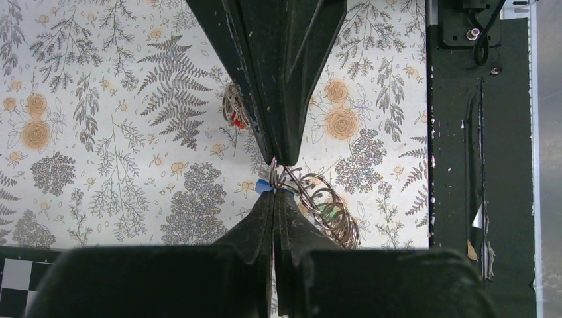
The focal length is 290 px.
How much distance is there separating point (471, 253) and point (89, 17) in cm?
59.1

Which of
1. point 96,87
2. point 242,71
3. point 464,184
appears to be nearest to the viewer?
point 242,71

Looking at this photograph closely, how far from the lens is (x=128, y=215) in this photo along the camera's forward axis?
373mm

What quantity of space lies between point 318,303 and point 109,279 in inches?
0.90

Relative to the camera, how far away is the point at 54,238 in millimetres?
377

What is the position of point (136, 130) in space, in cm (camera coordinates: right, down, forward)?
(-19.5, -4.2, 37.8)

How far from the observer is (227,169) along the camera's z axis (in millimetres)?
369

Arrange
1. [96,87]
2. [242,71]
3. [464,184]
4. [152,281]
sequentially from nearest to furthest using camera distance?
[152,281] → [242,71] → [464,184] → [96,87]

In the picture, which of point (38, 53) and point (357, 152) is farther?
point (38, 53)

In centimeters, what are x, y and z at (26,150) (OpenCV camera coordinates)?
(-34.9, -1.6, 38.5)

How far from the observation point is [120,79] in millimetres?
382

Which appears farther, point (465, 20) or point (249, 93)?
point (465, 20)

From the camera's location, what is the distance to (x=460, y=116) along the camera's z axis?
356 millimetres

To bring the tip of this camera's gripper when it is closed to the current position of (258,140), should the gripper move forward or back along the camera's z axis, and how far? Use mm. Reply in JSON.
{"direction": "back", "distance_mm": 26}

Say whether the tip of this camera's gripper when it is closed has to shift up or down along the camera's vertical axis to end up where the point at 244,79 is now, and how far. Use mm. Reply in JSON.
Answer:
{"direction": "up", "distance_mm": 49}

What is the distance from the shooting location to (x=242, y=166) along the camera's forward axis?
369 millimetres

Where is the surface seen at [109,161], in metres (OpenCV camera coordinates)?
(-0.231, 0.000, 0.378)

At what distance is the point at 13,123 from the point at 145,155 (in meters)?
0.193

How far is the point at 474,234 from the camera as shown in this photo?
34.8cm

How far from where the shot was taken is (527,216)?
13.56 inches

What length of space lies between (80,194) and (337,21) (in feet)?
1.319

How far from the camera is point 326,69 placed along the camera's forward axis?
1.210 feet

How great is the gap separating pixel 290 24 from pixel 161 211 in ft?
1.102

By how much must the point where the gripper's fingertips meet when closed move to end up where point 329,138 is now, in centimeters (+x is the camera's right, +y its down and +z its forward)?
(6.2, -4.8, 21.5)

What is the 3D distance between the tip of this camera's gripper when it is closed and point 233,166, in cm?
22.8

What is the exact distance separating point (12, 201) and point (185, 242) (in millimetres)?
246

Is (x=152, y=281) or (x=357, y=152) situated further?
(x=357, y=152)
